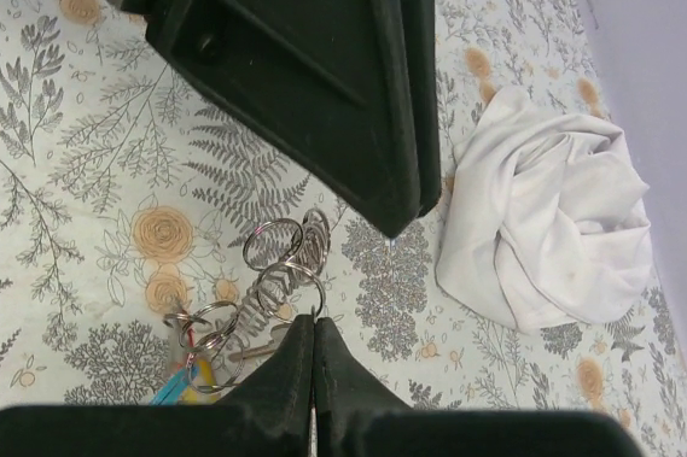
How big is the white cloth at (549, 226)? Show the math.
Physical span ≈ 20.4 cm
Edges: (535, 328), (566, 115)
Span in pixels = sqrt((566 - 535)^2 + (328 - 115)^2) = 215 px
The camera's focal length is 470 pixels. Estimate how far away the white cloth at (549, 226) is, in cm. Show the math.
Depth = focal length * physical span / span in pixels = 470 * 20.4 / 215 = 44.6 cm
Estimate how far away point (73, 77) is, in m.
0.31
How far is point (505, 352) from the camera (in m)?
0.42
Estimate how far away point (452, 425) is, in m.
0.03
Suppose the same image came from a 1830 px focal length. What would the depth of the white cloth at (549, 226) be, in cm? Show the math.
Depth = focal length * physical span / span in pixels = 1830 * 20.4 / 215 = 173.6 cm
